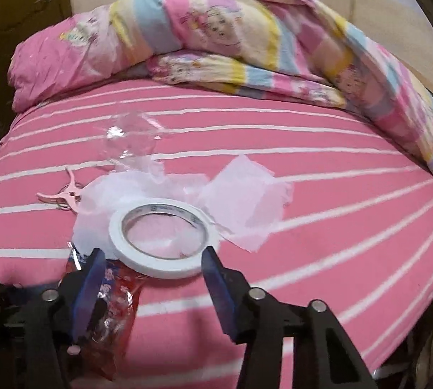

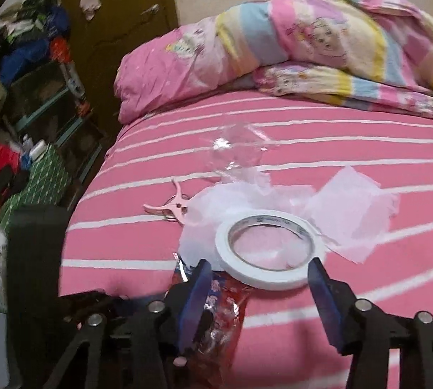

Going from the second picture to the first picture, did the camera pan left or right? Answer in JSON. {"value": "right"}
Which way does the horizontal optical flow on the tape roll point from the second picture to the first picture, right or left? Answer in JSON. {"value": "left"}
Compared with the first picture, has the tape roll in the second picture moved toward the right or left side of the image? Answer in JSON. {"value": "right"}
